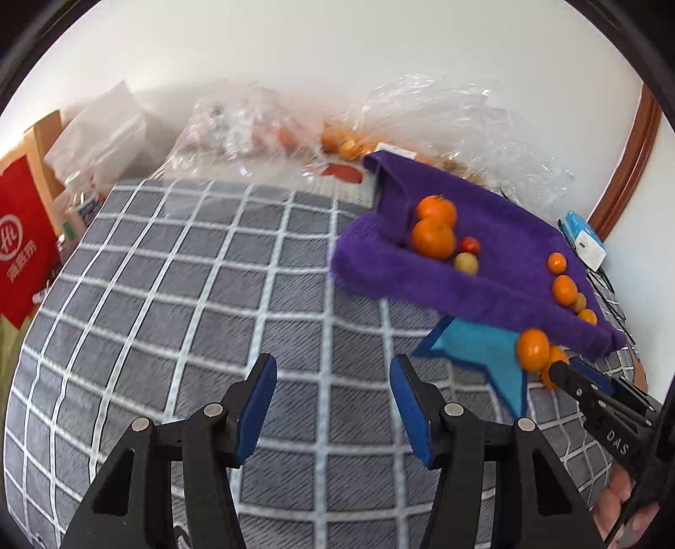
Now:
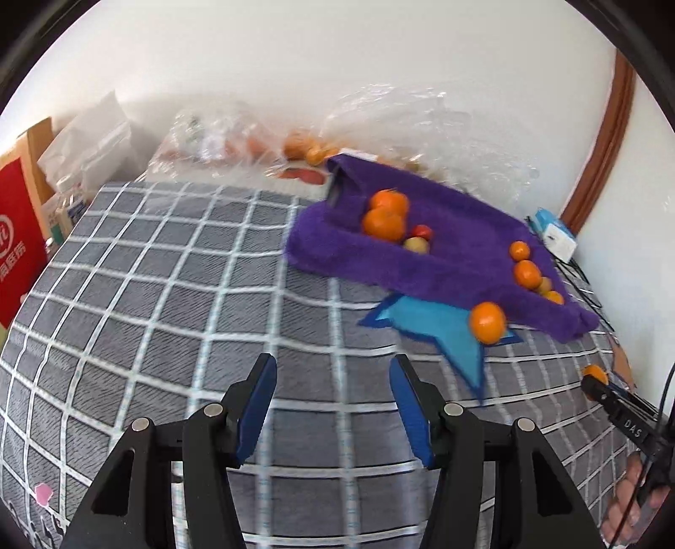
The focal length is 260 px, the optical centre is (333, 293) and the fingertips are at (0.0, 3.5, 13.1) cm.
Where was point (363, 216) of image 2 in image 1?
[412, 227]
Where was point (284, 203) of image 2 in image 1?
[323, 207]
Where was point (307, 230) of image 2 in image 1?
[356, 246]
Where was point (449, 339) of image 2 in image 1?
[495, 365]
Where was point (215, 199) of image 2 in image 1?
[245, 201]
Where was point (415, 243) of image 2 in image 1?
[466, 260]
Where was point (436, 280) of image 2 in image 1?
[488, 304]
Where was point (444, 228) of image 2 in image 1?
[487, 239]
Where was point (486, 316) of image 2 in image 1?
[533, 345]
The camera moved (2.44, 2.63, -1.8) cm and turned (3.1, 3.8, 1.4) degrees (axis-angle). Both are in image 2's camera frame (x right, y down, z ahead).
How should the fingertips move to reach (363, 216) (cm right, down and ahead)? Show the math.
Same point in image 1: (412, 227)
Lens distortion: too large to triangulate
Estimated depth ≈ 26.7 cm
Right of the camera ≈ 3.1 cm
Down from the camera ≈ -8.2 cm
Offset = (right, down, depth) - fingertips = (3.1, -8.2, 26.7) - (0.0, 3.5, 13.1) = (3.1, -11.7, 13.6) cm
Between the fingers? no
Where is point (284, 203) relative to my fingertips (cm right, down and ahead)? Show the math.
Same point in image 1: (323, 207)
Lens distortion: too large to triangulate
Estimated depth ≈ 25.6 cm
Right of the camera ≈ -5.1 cm
Down from the camera ≈ -9.3 cm
Offset = (right, down, depth) - fingertips = (-5.1, -9.3, 25.6) - (0.0, 3.5, 13.1) = (-5.1, -12.8, 12.5) cm
Between the fingers? no
